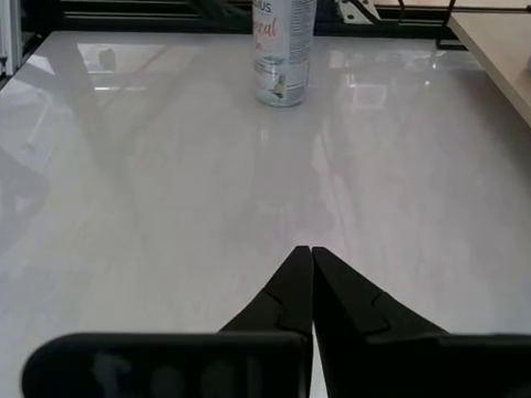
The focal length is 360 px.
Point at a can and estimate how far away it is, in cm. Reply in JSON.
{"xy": [284, 17], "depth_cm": 31.1}
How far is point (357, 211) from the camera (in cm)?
28.5
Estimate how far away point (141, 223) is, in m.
0.27
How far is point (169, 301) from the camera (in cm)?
22.9
